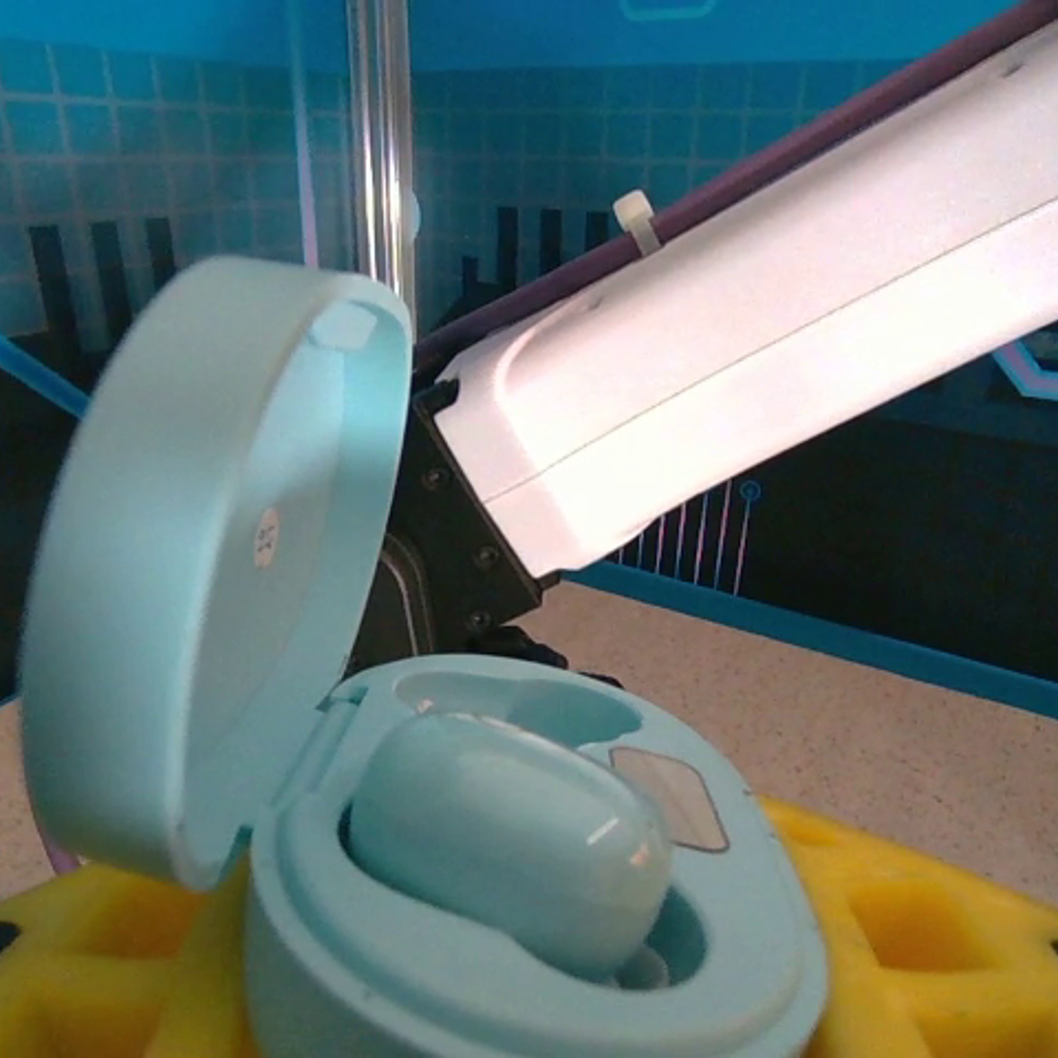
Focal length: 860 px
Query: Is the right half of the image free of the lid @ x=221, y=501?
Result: yes
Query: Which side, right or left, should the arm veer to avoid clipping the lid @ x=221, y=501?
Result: right
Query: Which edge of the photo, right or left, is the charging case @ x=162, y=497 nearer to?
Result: left
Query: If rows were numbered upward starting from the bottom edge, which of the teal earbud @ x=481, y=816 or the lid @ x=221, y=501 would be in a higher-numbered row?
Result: the lid
